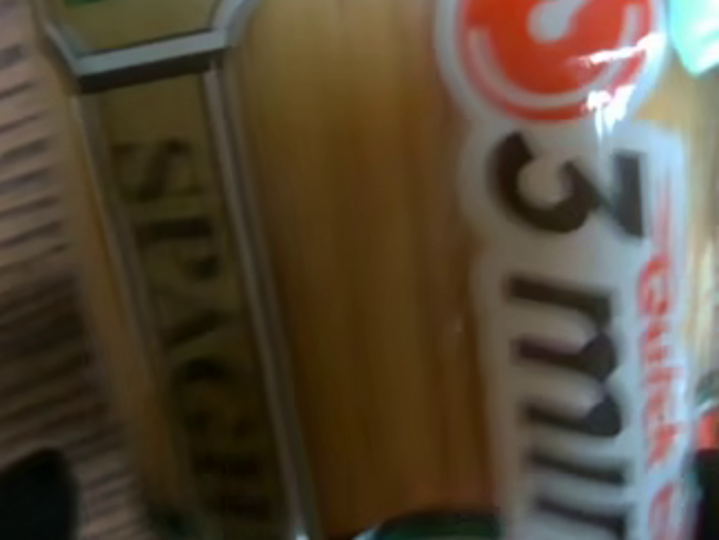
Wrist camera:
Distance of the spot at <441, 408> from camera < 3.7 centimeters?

No

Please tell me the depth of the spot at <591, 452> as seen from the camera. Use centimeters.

6.9 centimeters

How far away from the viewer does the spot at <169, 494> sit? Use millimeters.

77 millimeters

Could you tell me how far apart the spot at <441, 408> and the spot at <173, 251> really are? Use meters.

0.029 meters

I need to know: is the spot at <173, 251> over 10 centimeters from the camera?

No

